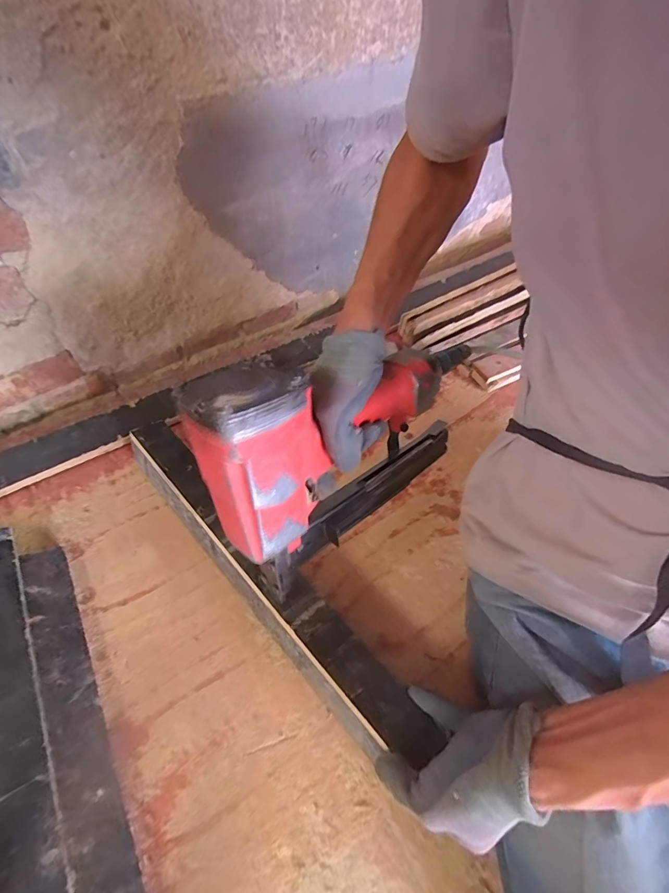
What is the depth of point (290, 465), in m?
0.36
